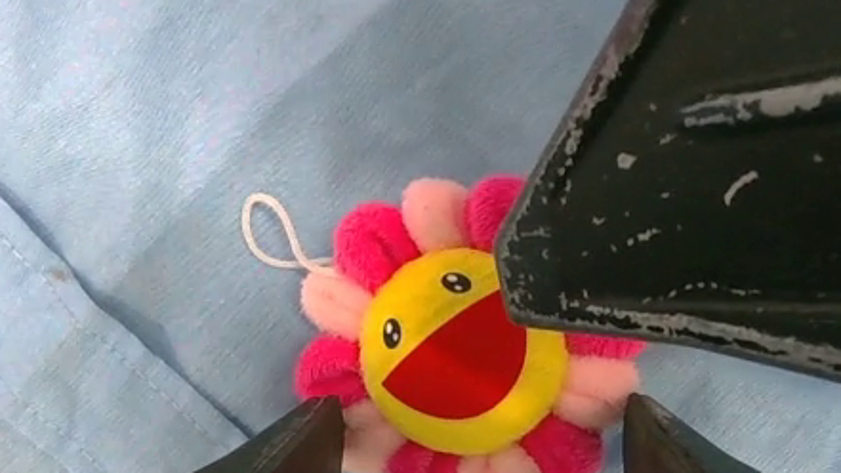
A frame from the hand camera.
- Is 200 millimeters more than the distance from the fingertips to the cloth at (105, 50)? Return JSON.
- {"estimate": true}
